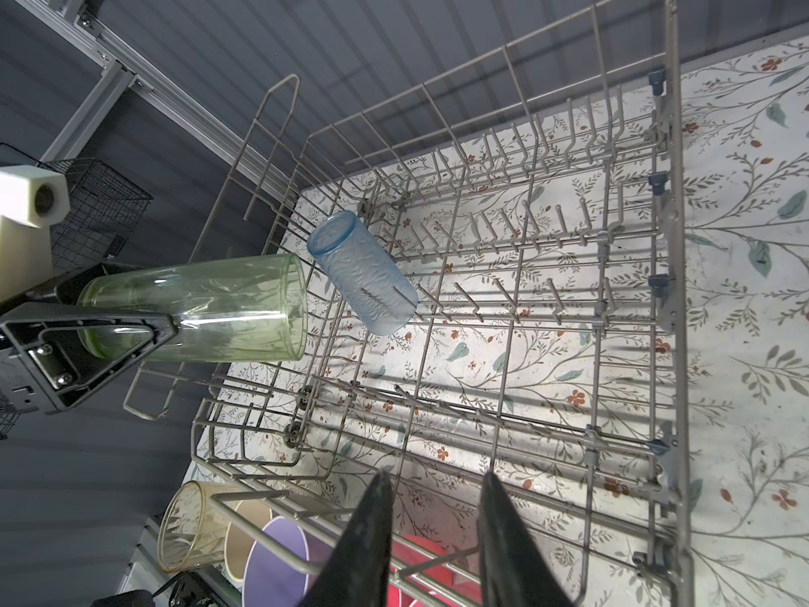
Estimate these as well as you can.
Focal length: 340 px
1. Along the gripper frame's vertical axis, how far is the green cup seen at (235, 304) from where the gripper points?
Down 2.5 centimetres.
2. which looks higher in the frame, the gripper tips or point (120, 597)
The gripper tips.
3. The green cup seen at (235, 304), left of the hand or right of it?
Left.
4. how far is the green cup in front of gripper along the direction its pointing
15.1 centimetres.
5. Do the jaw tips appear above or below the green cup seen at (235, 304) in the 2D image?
Below.
